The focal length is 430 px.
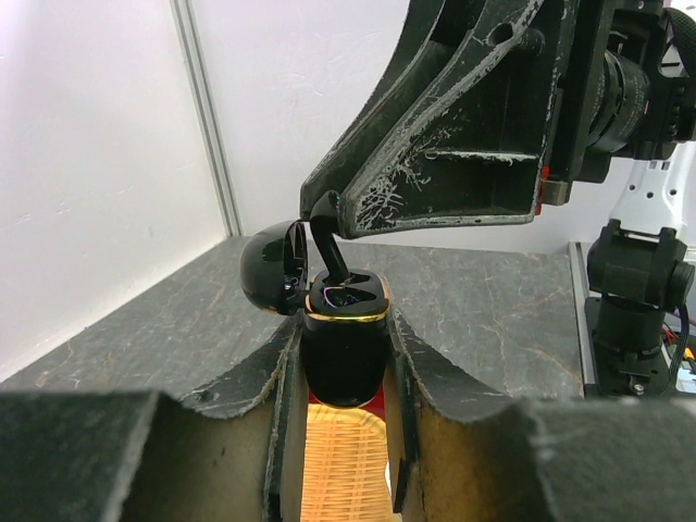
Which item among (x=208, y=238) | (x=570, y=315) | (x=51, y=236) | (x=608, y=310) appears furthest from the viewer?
(x=208, y=238)

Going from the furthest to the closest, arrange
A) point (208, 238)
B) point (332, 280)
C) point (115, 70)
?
point (208, 238), point (115, 70), point (332, 280)

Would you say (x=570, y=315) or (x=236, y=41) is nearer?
(x=570, y=315)

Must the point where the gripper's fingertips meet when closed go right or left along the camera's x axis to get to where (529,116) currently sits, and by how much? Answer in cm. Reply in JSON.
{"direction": "right", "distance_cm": 6.5}

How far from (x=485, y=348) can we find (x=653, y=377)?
173 millimetres

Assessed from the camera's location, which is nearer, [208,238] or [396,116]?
[396,116]

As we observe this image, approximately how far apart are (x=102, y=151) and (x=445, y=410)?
0.81m

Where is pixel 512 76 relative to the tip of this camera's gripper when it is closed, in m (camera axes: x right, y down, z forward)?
(0.060, -0.087, 0.006)

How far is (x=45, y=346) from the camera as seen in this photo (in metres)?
0.64

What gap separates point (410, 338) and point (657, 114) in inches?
9.12

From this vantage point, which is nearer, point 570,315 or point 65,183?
point 570,315

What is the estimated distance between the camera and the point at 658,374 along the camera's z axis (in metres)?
0.44

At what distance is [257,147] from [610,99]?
31.86 inches

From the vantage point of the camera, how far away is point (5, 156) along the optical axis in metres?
0.58

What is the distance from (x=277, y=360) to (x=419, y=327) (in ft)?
1.63

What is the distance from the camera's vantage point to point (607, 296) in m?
0.47

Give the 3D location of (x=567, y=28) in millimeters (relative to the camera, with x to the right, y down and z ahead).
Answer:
(73, -80, 144)

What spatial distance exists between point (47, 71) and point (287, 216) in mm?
488

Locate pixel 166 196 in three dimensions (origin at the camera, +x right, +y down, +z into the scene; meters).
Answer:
(-0.373, -0.132, 0.845)

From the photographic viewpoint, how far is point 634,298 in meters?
0.42

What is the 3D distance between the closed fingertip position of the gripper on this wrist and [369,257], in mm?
660

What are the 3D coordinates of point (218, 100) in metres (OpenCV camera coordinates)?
(-0.289, -0.343, 0.898)

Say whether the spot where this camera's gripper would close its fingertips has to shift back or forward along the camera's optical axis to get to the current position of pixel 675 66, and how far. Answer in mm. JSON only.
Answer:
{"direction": "forward", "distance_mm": 99}

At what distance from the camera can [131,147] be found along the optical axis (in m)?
0.76

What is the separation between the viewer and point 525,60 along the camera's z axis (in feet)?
0.49

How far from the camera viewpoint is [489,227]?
796 millimetres

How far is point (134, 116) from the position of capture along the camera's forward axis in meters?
0.76
